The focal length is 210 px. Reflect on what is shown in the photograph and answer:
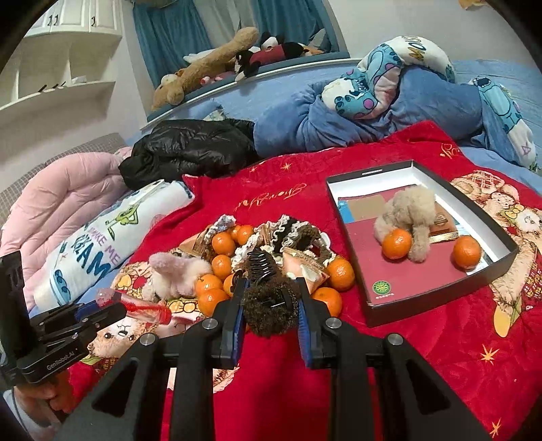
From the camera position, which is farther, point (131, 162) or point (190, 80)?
point (190, 80)

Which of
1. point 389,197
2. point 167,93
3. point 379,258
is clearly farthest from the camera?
point 167,93

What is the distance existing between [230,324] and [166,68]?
216.4 cm

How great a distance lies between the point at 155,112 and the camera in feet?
3.790

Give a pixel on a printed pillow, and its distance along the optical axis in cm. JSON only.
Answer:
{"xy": [98, 244], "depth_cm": 40.3}

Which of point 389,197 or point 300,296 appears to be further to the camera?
point 389,197

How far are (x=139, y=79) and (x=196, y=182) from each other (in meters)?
1.309

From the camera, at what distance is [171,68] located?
133.0cm

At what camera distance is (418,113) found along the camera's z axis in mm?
451

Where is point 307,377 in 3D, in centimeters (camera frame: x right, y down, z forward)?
(3.2, 13.0, 15.0)

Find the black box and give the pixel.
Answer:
[474, 277]

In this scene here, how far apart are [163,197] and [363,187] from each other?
19.96 inches

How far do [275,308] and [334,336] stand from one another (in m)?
0.030

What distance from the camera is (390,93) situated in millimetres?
508

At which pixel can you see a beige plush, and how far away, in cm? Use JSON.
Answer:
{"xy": [410, 210], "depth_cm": 20.7}

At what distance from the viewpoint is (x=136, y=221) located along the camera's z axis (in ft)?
1.541

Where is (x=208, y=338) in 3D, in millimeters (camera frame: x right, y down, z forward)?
(-24, 41, 70)

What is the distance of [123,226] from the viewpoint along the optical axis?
0.450 meters

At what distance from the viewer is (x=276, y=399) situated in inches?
5.46

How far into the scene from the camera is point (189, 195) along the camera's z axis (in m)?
0.567
